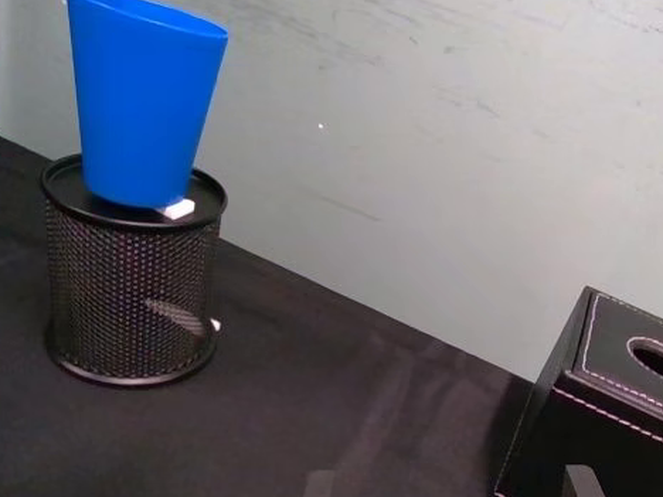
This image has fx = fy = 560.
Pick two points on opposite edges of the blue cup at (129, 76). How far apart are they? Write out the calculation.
True size ≈ 9.5 cm
Endpoints: (97, 194), (150, 2)
Size in pixels = √((150 − 97)² + (194 − 2)²) = 199 px
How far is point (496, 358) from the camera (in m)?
0.774
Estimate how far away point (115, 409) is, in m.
0.278
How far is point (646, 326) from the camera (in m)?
0.336
